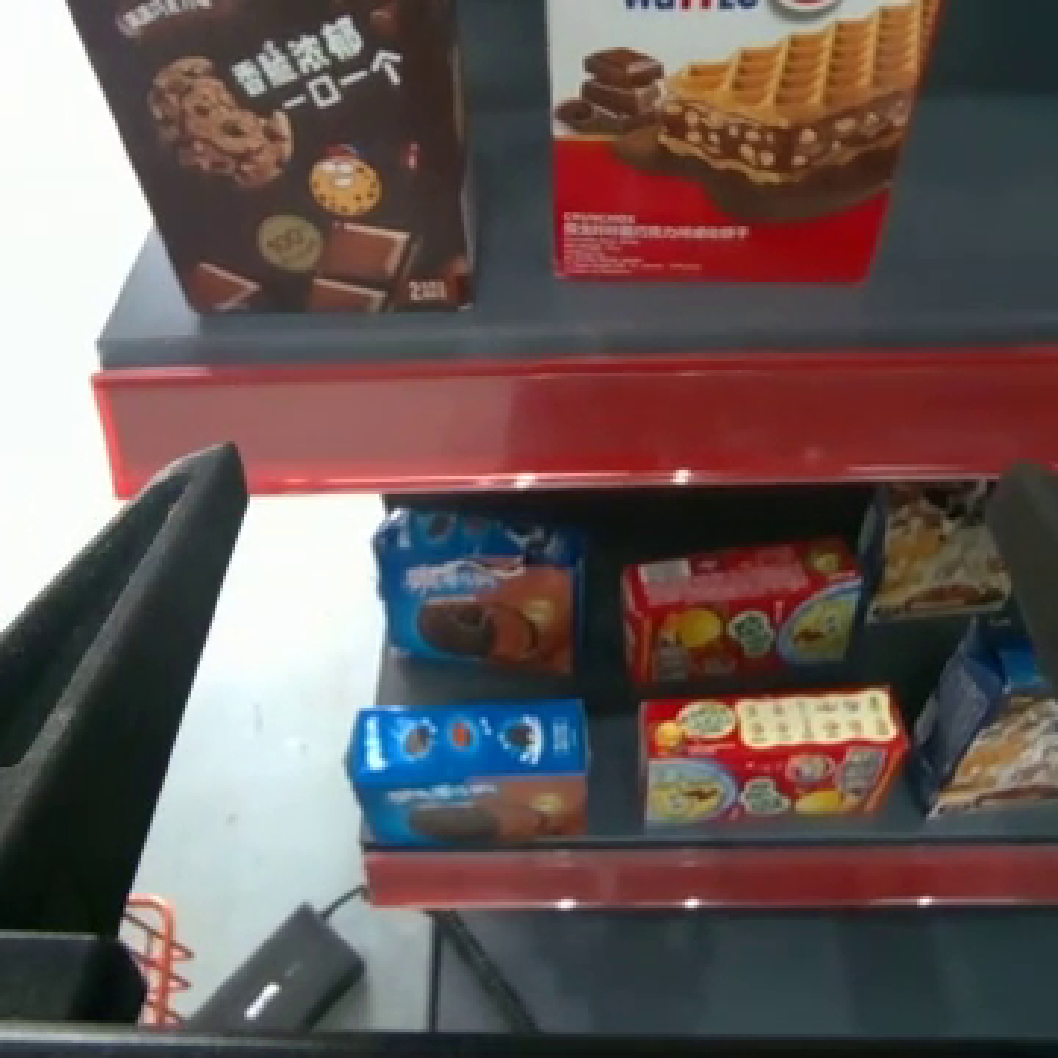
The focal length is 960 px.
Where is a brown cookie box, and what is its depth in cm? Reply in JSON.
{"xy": [283, 98], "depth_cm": 23.9}
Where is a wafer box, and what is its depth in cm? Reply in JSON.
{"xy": [733, 101], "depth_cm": 24.7}
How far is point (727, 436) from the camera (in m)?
0.29
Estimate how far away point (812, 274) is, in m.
0.29
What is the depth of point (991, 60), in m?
0.37
